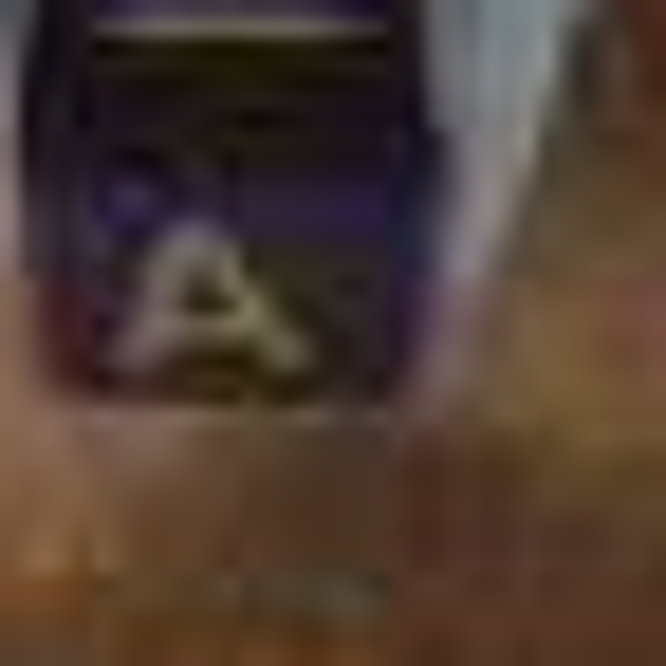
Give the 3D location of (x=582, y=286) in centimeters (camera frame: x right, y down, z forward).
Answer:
(3.2, -0.6, 24.7)

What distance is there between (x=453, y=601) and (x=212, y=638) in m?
0.025

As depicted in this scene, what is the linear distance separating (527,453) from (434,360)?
0.019m

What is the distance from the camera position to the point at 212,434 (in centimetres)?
22.2

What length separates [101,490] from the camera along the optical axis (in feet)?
0.703

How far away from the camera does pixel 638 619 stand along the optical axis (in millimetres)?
202

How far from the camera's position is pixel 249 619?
0.657ft

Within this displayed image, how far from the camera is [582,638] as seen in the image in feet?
0.655

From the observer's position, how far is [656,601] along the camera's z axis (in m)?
0.204

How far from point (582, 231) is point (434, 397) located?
4.1cm

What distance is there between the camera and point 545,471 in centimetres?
21.9

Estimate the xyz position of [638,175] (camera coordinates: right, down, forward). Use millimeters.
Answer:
(42, -22, 269)

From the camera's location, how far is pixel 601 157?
0.273m

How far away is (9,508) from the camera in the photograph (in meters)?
0.212

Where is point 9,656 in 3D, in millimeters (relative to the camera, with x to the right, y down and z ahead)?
(-32, 32, 195)
